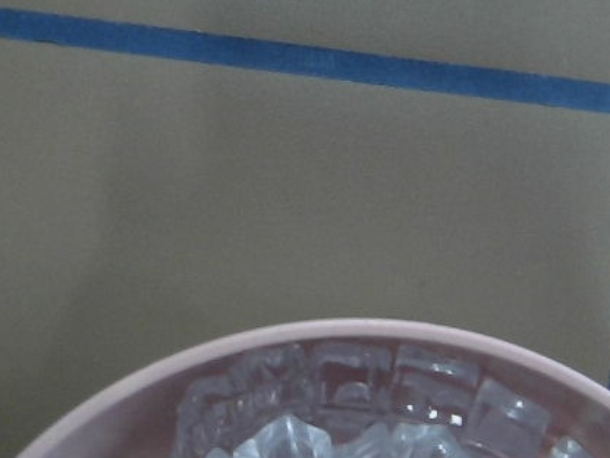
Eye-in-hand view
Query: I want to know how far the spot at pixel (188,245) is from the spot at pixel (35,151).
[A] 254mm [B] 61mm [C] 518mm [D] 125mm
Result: [B] 61mm
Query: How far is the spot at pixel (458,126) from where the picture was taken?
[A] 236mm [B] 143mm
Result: [A] 236mm
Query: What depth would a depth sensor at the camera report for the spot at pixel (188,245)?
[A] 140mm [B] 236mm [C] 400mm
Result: [B] 236mm
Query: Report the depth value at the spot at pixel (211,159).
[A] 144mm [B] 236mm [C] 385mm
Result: [B] 236mm
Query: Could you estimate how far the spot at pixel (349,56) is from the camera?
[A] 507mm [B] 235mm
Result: [B] 235mm
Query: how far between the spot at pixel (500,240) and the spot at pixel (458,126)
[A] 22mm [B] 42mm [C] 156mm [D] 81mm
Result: [B] 42mm
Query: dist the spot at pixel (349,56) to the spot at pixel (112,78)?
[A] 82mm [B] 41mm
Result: [A] 82mm
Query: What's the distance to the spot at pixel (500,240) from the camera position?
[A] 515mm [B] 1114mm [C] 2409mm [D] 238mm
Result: [D] 238mm
